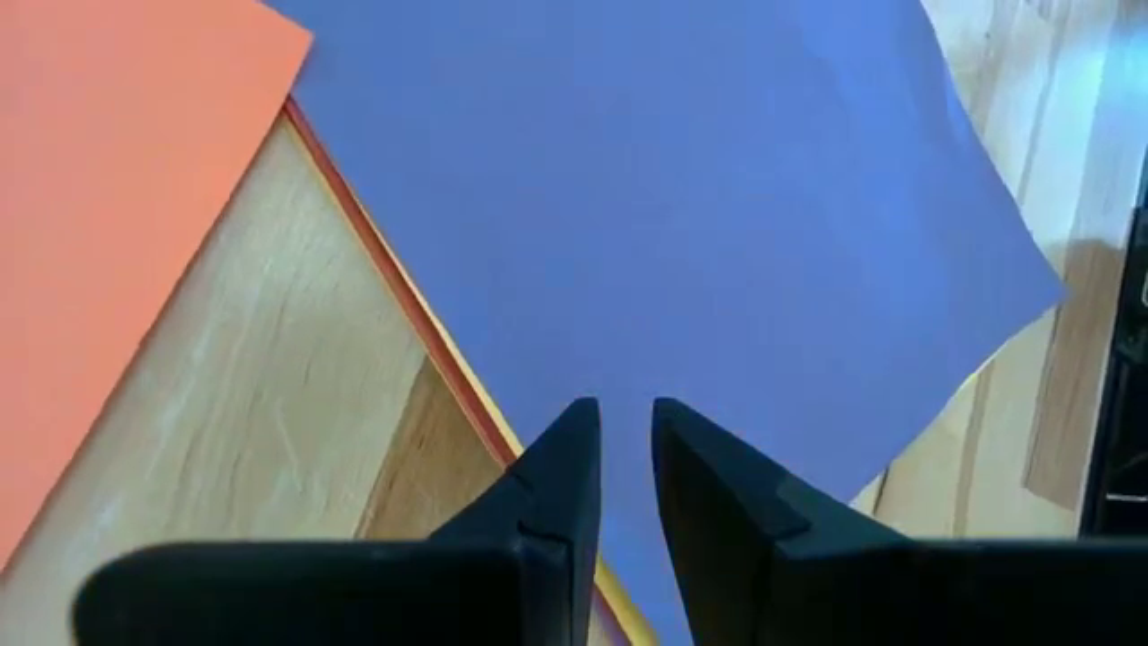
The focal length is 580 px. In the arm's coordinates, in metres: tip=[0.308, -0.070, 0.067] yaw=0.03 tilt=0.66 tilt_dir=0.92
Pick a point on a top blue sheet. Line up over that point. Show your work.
Top blue sheet: pixel (675, 182)
Spot straight below the gripper: (523, 425)
Offset right in the picture ≈ 0.046 m
Offset up in the picture ≈ 0.076 m
Picture right, in the arm's axes = (cos(yaw), sin(yaw)) = (cos(0.03), sin(0.03)) = (1.000, 0.030)
Picture up, in the arm's axes = (-sin(yaw), cos(yaw)) = (-0.030, 1.000)
Move = offset right × picture right + offset up × picture up = 0.046 × (1.000, 0.030) + 0.076 × (-0.030, 1.000) = (0.044, 0.077) m
New position = tip + move = (0.308, -0.070) + (0.044, 0.077) = (0.352, 0.007) m
Distance to move = √(0.044² + 0.077²) = 0.089 m
Lined up to begin with (within 0.02 m)? 0.089 ≥ 0.02, so no
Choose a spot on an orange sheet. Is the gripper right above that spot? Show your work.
Orange sheet: pixel (146, 81)
Spot straight below the gripper: (523, 425)
Offset right in the picture ≈ -0.093 m
Offset up in the picture ≈ 0.077 m
Picture right, in the arm's axes = (cos(yaw), sin(yaw)) = (cos(0.03), sin(0.03)) = (1.000, 0.030)
Picture up, in the arm's axes = (-sin(yaw), cos(yaw)) = (-0.030, 1.000)
Move = offset right × picture right + offset up × picture up = -0.093 × (1.000, 0.030) + 0.077 × (-0.030, 1.000) = (-0.095, 0.074) m
New position = tip + move = (0.308, -0.070) + (-0.095, 0.074) = (0.213, 0.004) m
Distance to move = √((-0.095)² + 0.074²) = 0.120 m
Lined up (within 0.02 m)? 0.120 ≥ 0.02, so no
